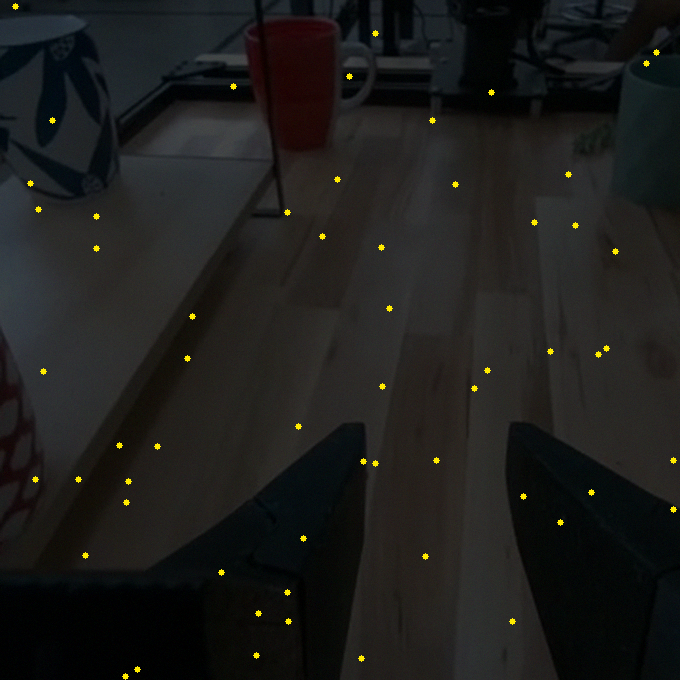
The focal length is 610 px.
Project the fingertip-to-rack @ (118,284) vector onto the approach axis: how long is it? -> About 0.245 meters.
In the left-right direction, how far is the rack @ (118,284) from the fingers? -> Roughly 0.167 meters left.
